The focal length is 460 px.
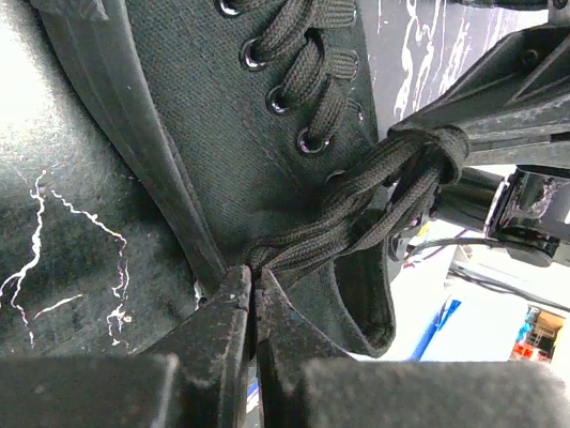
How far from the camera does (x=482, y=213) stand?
0.459 metres

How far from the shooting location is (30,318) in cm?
13.6

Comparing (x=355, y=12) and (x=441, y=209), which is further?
(x=441, y=209)

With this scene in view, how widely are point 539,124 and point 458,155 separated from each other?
25 mm

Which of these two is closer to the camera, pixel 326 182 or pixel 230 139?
pixel 230 139

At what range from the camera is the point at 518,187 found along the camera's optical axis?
0.442m

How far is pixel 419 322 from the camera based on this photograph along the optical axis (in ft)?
2.429

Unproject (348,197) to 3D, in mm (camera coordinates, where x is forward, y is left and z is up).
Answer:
(154, -21, 5)

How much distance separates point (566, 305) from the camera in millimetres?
736

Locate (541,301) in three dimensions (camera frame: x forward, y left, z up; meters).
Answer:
(0.755, -0.408, -0.139)

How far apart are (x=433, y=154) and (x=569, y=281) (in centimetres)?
69.4

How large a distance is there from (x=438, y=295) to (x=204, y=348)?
0.788 m

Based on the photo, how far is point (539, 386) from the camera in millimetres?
33

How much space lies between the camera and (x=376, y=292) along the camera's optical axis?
0.654 ft

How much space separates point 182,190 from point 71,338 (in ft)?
0.218

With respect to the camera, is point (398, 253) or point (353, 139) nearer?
point (353, 139)

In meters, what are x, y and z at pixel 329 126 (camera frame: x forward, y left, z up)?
(0.149, -0.014, 0.028)

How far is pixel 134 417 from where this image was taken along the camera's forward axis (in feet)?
0.098

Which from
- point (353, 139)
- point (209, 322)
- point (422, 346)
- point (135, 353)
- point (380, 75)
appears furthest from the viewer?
point (422, 346)

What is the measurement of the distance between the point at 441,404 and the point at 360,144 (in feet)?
0.451

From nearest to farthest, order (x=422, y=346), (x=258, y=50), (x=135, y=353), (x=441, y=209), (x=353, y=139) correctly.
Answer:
(x=258, y=50) < (x=353, y=139) < (x=135, y=353) < (x=441, y=209) < (x=422, y=346)

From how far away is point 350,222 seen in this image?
158 millimetres
